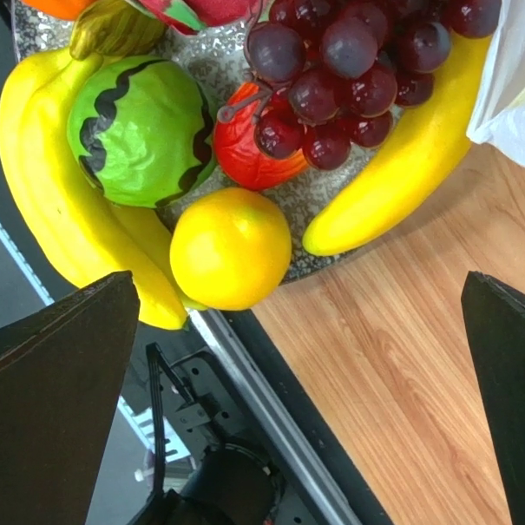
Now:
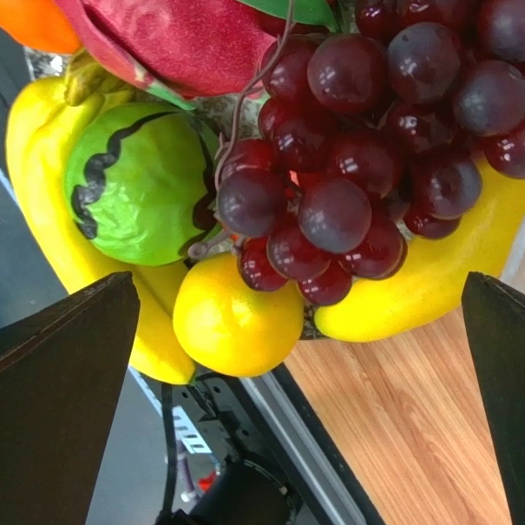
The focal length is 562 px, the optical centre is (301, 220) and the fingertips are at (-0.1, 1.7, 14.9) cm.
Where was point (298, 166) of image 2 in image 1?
[312, 29]
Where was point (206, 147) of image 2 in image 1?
[201, 88]
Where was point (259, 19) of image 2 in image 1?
out of view
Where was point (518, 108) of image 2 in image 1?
out of view
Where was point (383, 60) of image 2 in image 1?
out of view
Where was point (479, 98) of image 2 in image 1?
out of view
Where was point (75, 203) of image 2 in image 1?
[85, 137]
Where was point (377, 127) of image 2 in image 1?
out of view
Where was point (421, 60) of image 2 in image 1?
out of view
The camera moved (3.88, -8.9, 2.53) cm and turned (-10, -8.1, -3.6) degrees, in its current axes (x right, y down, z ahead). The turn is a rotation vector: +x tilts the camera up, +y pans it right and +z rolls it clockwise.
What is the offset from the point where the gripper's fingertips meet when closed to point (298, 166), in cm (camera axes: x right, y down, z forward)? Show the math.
Same point in image 1: (312, 29)
Lens distortion: small
Corrected for the turn = (312, 29) rotated by (10, 8.1, 3.6) degrees = (413, -89)
Shift in y = -89 − 166 = -255 px
Pixels from centre = -89 − 220 = -309 px
Depth = (focal length × move down − pixels from centre × move ahead) / shift = (562 × (-8.9) − (-309) × 2.53) / (-255) = (-5001.8 − (-781.77)) / (-255) = -4220.03 / (-255) = 16.5 cm
Right of the camera = (x − centre x) × depth / focal length = (298 − 301) × 16.5 / 562 = -0.1 cm
Down from the camera = (y − centre y) × depth / focal length = (166 − 220) × 16.5 / 562 = -1.6 cm
From the fingertips = (right, down, depth) − fingertips = (-0.1, -1.6, 16.5) − (-0.1, 1.7, 14.9) = (0.0, -3.3, 1.6) cm
Is that point where the fingertips would close? no
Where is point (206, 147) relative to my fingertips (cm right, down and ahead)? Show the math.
Same point in image 1: (201, 88)
Lens distortion: small
Corrected for the turn = (201, 88) rotated by (10, 8.1, 3.6) degrees = (290, -22)
Shift in y = -22 − 147 = -169 px
Pixels from centre = -22 − 220 = -242 px
Depth = (focal length × move down − pixels from centre × move ahead) / shift = (562 × (-8.9) − (-242) × 2.53) / (-169) = (-5001.8 − (-612.26)) / (-169) = -4389.54 / (-169) = 26.0 cm
Right of the camera = (x − centre x) × depth / focal length = (206 − 301) × 26.0 / 562 = -4.4 cm
Down from the camera = (y − centre y) × depth / focal length = (147 − 220) × 26.0 / 562 = -3.4 cm
From the fingertips = (right, down, depth) − fingertips = (-4.4, -3.4, 26.0) − (-0.1, 1.7, 14.9) = (-4.3, -5.1, 11.1) cm
Is that point where the fingertips would close? no
